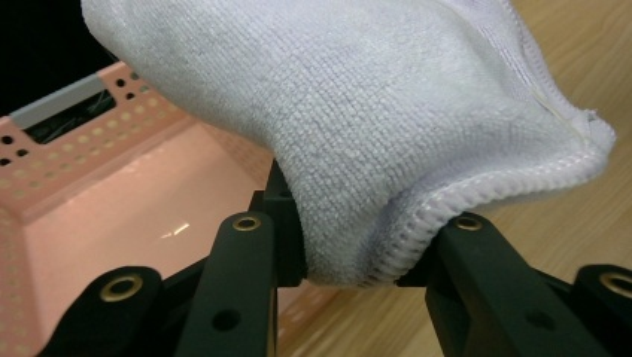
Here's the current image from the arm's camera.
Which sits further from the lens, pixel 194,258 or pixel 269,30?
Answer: pixel 194,258
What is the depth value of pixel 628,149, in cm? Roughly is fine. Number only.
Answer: 27
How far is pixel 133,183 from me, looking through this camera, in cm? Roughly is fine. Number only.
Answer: 32
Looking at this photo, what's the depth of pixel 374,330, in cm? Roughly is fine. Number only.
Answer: 20
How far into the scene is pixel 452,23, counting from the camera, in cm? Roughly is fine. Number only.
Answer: 10
